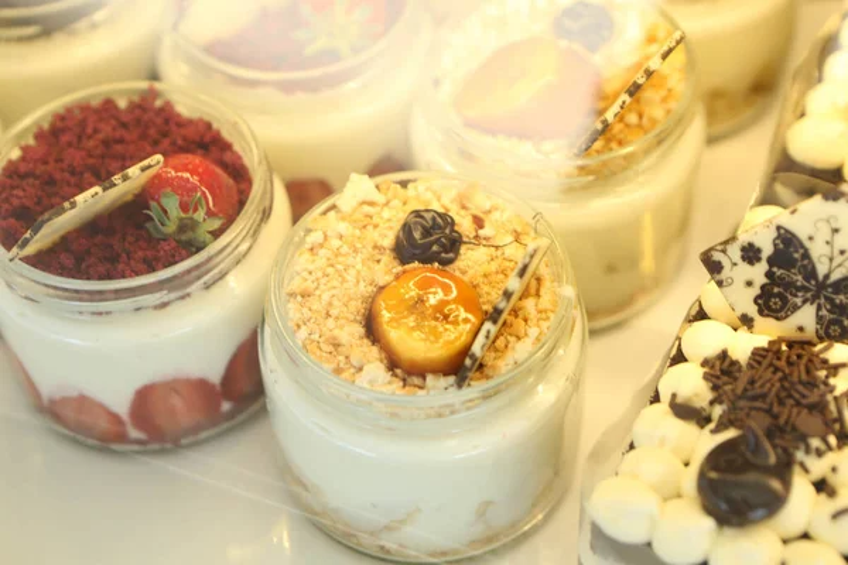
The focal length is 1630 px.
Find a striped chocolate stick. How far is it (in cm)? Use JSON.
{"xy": [85, 208], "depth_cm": 40.7}
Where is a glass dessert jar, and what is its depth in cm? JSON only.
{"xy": [419, 423], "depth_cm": 37.9}
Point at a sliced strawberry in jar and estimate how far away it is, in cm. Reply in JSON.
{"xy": [191, 201], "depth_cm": 42.1}
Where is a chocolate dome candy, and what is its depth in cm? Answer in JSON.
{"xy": [744, 480], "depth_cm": 34.5}
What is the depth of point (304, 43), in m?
0.48
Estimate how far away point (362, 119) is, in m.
0.48
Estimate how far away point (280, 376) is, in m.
0.40
